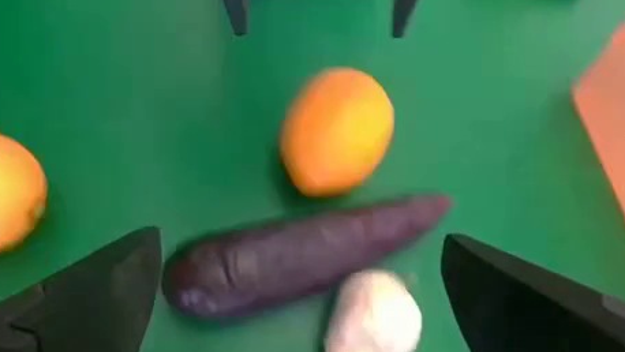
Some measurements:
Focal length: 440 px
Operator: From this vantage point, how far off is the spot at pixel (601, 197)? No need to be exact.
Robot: 30 cm
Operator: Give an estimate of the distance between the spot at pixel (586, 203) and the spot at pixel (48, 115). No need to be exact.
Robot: 33 cm
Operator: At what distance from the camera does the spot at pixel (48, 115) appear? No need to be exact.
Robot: 25 cm
